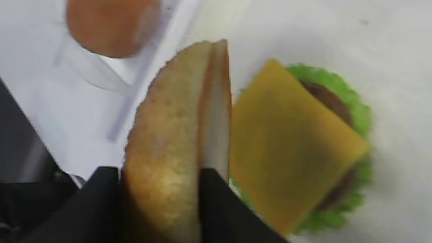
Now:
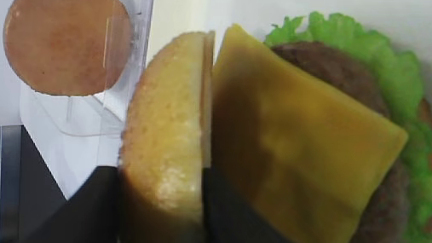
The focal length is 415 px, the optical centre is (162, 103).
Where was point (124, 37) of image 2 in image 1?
[152, 22]
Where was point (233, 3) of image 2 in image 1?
[255, 33]
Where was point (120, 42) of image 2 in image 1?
[148, 25]
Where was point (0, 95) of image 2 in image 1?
out of view
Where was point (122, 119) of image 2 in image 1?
[124, 81]
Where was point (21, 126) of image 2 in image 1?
out of view
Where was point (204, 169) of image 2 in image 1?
on the gripper
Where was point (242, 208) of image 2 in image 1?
on the gripper
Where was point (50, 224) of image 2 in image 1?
on the gripper
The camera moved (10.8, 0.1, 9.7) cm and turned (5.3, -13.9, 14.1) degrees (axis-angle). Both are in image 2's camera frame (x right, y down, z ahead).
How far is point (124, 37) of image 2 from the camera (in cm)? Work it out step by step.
In image 1: (152, 22)
Lens distortion: small
With the camera's turn undone = (152, 22) rotated by (-5.3, 13.9, -14.1) degrees = (238, 52)
Disparity in x = 238 - 124 = 114 px
Pixels from centre = 238 - 162 = 76 px
Depth = (focal length · move right - pixels from centre · move ahead) / disparity = (415 · 10.8 - 76 · 9.7) / 114 = (4482 - 737.2) / 114 = 3744.8 / 114 = 32.8 cm
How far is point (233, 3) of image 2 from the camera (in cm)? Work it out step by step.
In image 1: (255, 33)
Lens distortion: small
With the camera's turn undone = (255, 33) rotated by (-5.3, 13.9, -14.1) degrees = (349, 33)
Disparity in x = 349 - 233 = 116 px
Pixels from centre = 349 - 162 = 187 px
Depth = (focal length · move right - pixels from centre · move ahead) / disparity = (415 · 10.8 - 187 · 9.7) / 116 = (4482 - 1813.9) / 116 = 2668.1 / 116 = 23.0 cm
